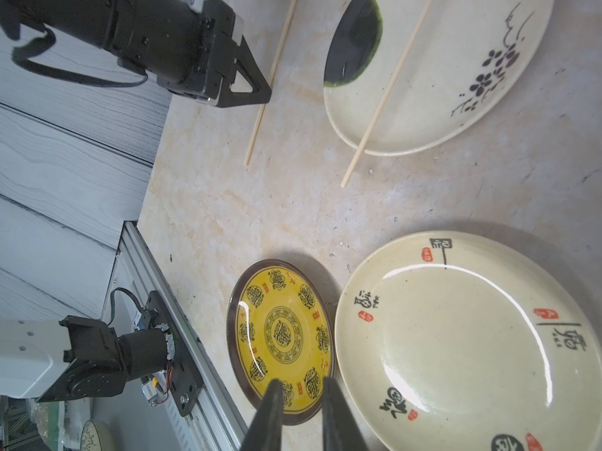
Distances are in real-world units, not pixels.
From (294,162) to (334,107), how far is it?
2.62 inches

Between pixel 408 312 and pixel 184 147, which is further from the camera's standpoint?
pixel 184 147

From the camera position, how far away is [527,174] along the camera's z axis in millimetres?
157

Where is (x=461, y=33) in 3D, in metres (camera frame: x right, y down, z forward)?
(0.114, -0.127, 0.186)

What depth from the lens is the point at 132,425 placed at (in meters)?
0.473

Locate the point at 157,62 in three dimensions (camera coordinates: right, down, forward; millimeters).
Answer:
(-109, -115, 201)

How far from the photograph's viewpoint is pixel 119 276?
0.551 meters

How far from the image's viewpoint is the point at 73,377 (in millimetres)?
295

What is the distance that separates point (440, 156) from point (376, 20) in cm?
12.3

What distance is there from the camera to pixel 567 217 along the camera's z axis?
0.144 meters

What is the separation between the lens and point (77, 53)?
1.311 ft

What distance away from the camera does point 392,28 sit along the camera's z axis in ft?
0.705

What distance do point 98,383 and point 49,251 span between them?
0.324 metres

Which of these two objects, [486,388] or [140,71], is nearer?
[486,388]

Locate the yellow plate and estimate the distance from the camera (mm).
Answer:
[280,309], 269 mm

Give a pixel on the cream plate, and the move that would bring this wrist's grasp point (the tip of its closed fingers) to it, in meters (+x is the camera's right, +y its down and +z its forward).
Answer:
(466, 339), offset (0.110, 0.016, 0.073)

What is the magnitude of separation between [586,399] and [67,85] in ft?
2.127

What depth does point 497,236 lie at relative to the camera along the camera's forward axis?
0.536ft

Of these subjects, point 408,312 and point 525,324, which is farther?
point 408,312
